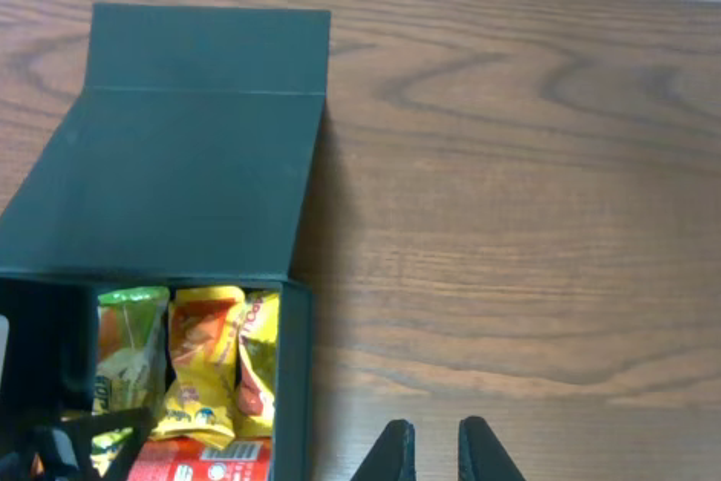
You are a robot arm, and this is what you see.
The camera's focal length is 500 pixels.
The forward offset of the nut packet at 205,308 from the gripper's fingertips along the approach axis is 23.8 cm.
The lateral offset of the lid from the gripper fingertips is 19.0 cm to the left.
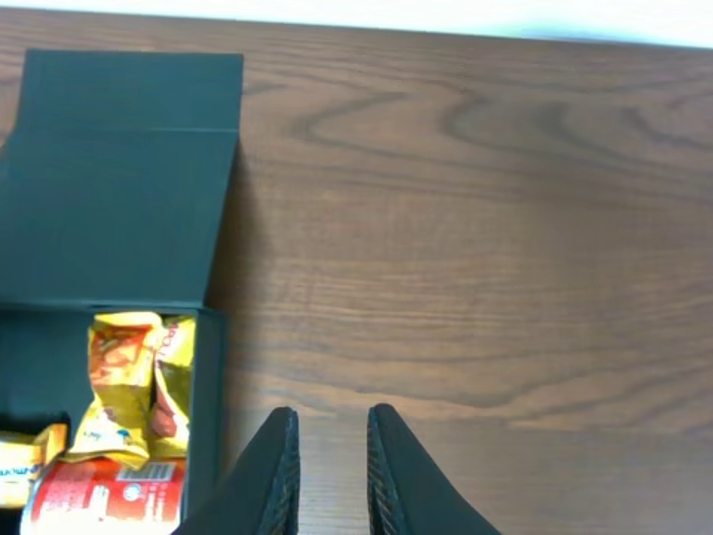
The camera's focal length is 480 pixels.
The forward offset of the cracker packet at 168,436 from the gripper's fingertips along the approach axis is 19.4 cm.
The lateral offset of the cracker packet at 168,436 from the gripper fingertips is 11.7 cm to the left.
